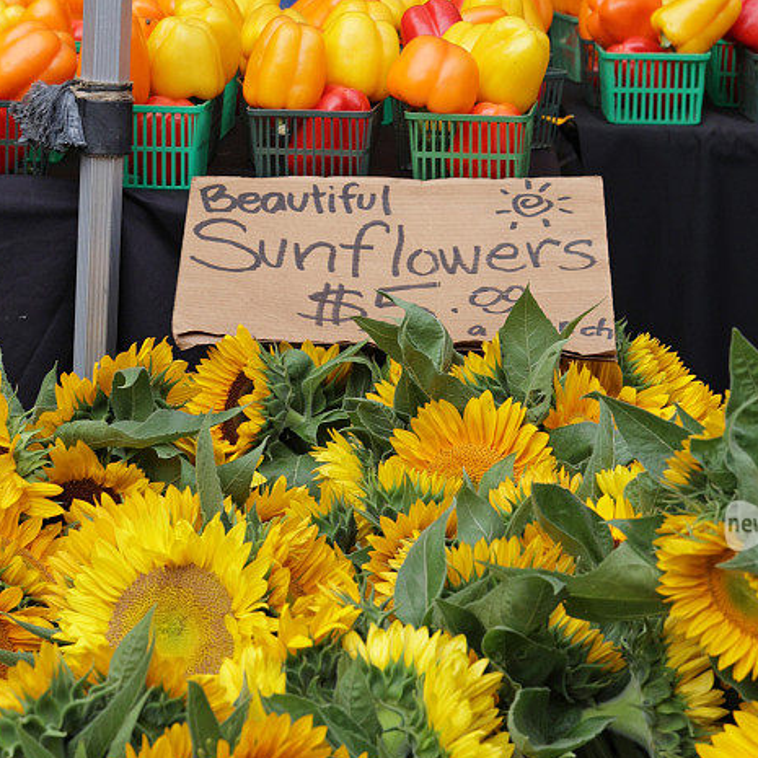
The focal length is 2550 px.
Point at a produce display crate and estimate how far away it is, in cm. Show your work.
Position in the image: (312, 142)
Opposite edges: (250, 141), (372, 142)
Apparent size = √((372 - 250)² + (142 - 141)²) = 122 px
Actual size ≈ 12.6 cm
Distance from the camera = focal length × actual size / apparent size = 2550 × 12.6 / 122 = 263.4 cm
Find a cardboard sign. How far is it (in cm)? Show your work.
Position in the image: (390, 250)
Opposite edges: (181, 260), (605, 253)
Apparent size = √((605 - 181)² + (260 - 253)²) = 424 px
Actual size ≈ 40.8 cm
Distance from the camera = focal length × actual size / apparent size = 2550 × 40.8 / 424 = 245.4 cm
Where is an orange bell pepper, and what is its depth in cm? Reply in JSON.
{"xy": [26, 59], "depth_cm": 260.1}
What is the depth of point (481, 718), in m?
1.754
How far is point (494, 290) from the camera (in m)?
2.428
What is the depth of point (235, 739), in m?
1.711
